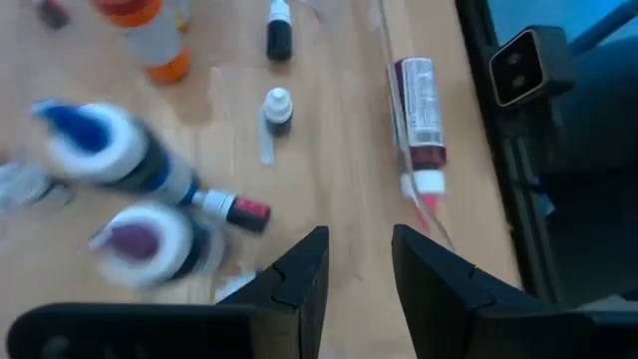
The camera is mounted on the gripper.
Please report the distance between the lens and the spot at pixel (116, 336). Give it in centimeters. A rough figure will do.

About 4 cm.

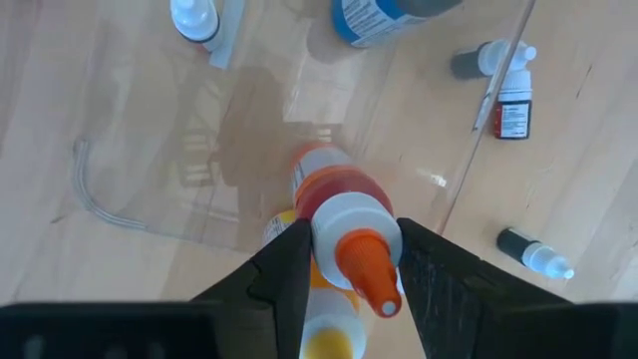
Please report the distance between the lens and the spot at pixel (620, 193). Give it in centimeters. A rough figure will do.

About 24 cm.

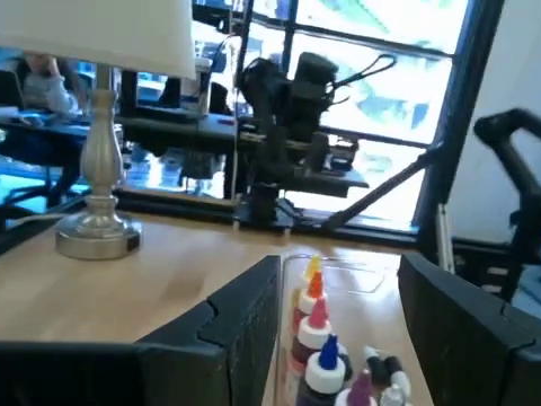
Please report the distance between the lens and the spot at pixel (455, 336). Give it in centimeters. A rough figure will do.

About 7 cm.

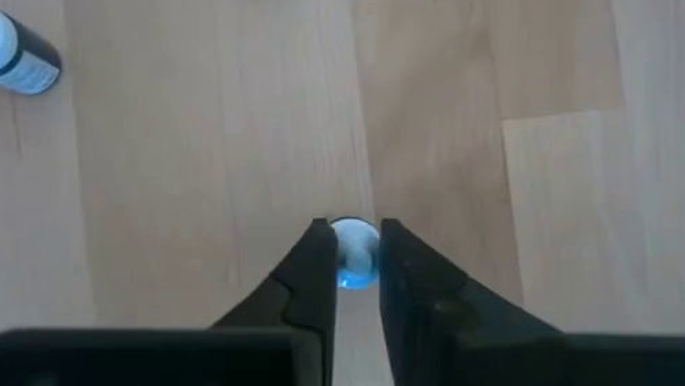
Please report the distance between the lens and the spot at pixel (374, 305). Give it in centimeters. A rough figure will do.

About 15 cm.

